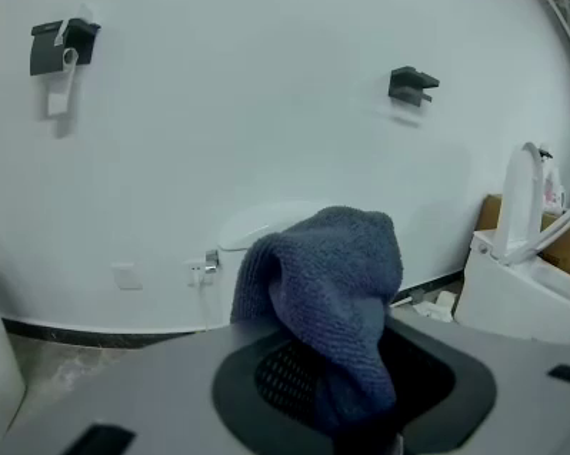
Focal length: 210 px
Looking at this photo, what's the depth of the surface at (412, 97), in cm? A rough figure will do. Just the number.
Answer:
64
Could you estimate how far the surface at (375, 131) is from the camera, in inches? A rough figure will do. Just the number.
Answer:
27
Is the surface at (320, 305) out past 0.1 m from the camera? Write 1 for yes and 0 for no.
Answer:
0
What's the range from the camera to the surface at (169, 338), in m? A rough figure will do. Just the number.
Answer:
0.83
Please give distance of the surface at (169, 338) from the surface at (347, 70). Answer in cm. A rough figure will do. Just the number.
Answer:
119
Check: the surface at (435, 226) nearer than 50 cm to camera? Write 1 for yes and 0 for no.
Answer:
0
